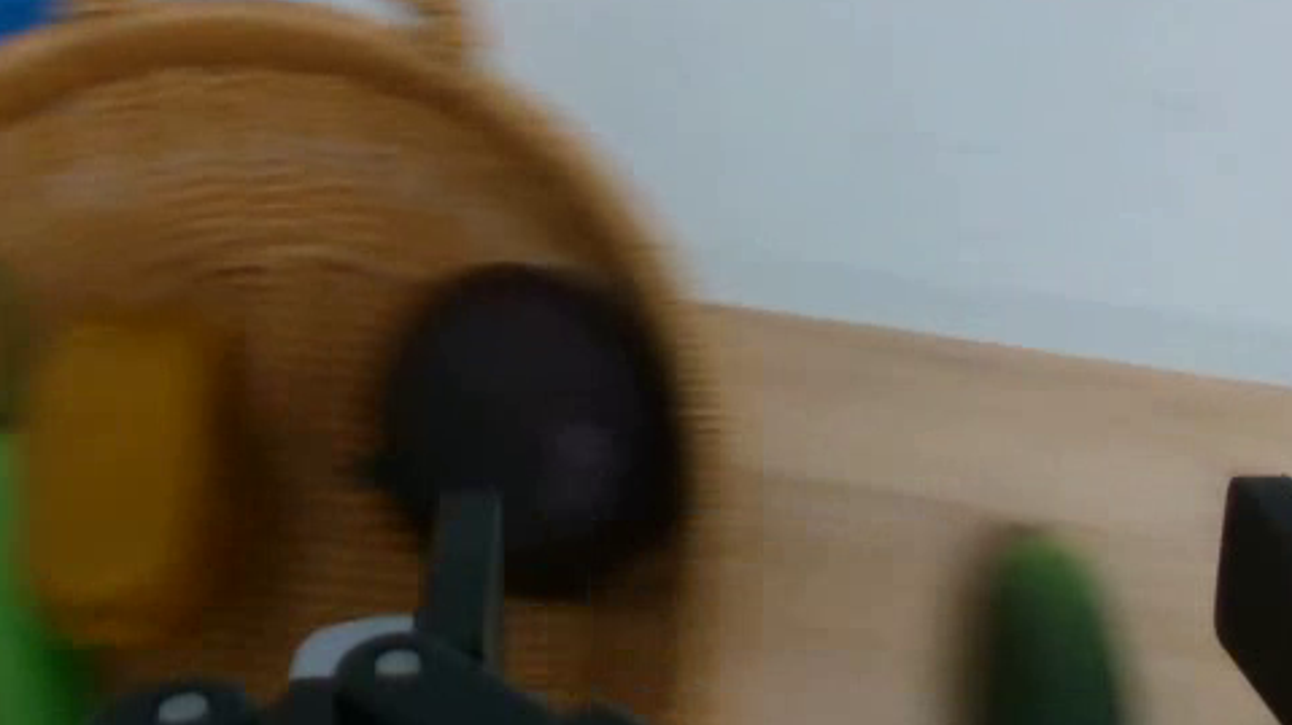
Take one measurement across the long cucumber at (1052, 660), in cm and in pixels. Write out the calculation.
Actual size ≈ 3.0 cm
Endpoints: (988, 660), (1118, 660)
Size in pixels = 1118 - 988 = 130 px
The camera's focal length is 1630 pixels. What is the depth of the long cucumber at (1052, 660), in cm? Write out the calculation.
Distance = focal length * actual size / size in pixels = 1630 * 3.0 / 130 = 37.6 cm
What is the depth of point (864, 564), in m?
0.432
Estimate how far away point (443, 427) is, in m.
0.382
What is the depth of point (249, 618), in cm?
44.6
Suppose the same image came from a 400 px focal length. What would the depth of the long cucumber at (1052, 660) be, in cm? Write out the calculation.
Distance = focal length * actual size / size in pixels = 400 * 3.0 / 130 = 9.2 cm
